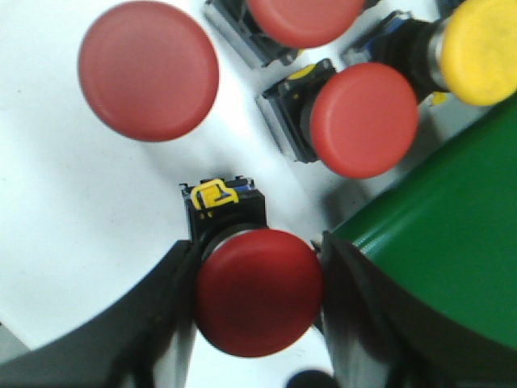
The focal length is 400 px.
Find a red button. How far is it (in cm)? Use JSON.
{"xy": [149, 69], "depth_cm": 10.9}
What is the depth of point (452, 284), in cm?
16.2
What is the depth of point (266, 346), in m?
0.112
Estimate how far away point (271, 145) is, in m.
0.203
